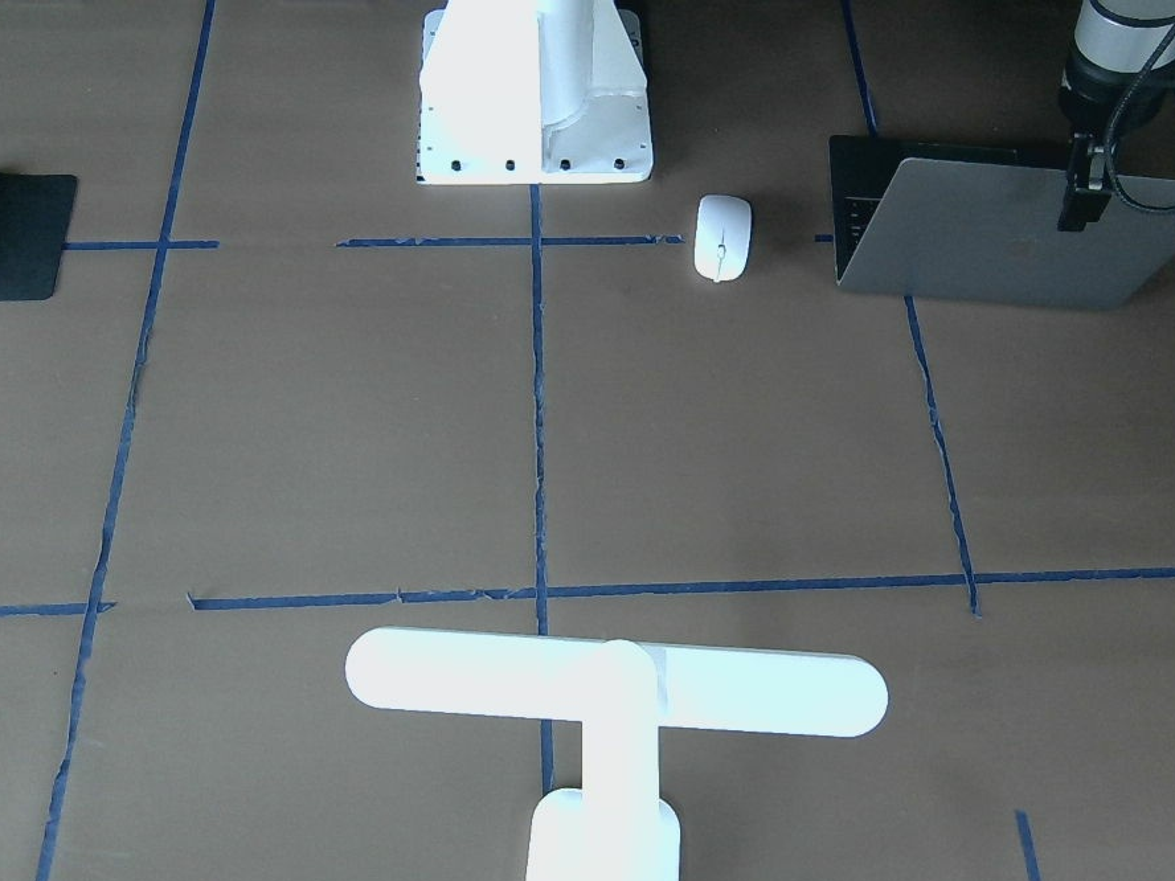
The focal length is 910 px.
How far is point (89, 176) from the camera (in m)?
1.01
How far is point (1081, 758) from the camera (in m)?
0.79
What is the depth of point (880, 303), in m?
0.98
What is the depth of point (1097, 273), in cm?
91.8
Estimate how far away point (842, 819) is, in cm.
76.2
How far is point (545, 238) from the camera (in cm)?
100.4
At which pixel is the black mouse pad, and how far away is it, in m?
(33, 210), 0.982 m
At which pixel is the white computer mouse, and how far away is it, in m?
(721, 251), 0.972 m
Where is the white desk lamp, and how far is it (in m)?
(604, 857), 0.425 m
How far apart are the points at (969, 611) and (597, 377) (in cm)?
42.1
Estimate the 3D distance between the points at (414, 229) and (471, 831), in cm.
62.9
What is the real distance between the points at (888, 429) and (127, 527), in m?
0.74
